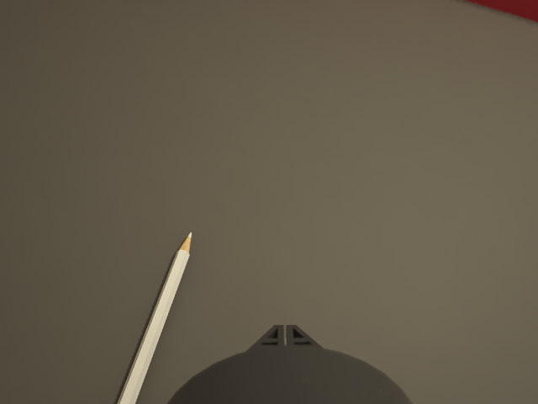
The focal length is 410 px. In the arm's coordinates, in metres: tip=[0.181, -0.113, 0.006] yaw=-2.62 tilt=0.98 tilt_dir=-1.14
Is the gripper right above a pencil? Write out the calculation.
Pencil: at (155, 326)
Going straight down, the gripper lands at: (264, 382)
Gap right in the picture ≈ -0.054 m
Gap up in the picture ≈ 0.023 m
Picture right, in the arm's axes = (cos(yaw), sin(yaw)) = (cos(-2.62), sin(-2.62)) = (-0.867, -0.498)
Picture up, in the arm's axes = (-sin(yaw), cos(yaw)) = (0.498, -0.867)
Move = gap right × picture right + gap up × picture up = -0.054 × (-0.867, -0.498) + 0.023 × (0.498, -0.867) = (0.058, 0.007) m
Target = tip + move = (0.181, -0.113) + (0.058, 0.007) = (0.239, -0.106) m
Length of the move = √(0.058² + 0.007²) = 0.058 m
Lined up (within 0.02 m)? 0.058 ≥ 0.02, so no
